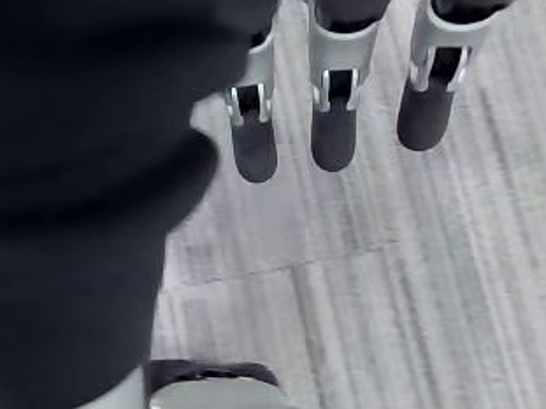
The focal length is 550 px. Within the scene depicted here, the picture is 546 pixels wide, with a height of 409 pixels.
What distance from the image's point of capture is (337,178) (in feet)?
2.092

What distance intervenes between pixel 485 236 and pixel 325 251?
171mm

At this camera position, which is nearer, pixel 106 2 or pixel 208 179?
pixel 106 2

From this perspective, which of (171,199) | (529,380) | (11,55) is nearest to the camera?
(11,55)

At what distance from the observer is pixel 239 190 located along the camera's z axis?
0.637 metres

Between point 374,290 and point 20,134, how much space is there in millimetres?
573

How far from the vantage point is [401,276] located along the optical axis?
61.3 cm

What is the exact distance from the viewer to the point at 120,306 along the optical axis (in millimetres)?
84

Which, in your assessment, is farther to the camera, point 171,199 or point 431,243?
point 431,243

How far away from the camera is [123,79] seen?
2.61 inches

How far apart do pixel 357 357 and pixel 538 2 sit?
454 millimetres

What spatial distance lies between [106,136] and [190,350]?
567mm

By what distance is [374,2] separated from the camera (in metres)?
0.141

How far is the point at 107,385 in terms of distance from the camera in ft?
0.305

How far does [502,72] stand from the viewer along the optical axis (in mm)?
668

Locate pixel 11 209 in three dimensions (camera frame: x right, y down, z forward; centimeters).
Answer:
(-3.4, 0.1, 7.0)

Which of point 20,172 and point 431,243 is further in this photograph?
point 431,243

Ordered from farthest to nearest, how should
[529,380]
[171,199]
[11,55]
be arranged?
[529,380], [171,199], [11,55]

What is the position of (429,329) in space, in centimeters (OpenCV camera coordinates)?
(16.6, 13.4, 60.0)

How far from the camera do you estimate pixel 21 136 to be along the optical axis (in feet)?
0.212

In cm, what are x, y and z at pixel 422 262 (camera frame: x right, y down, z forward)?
(16.1, 6.4, 61.7)

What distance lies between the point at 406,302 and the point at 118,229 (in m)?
0.565

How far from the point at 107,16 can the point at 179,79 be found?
12 millimetres
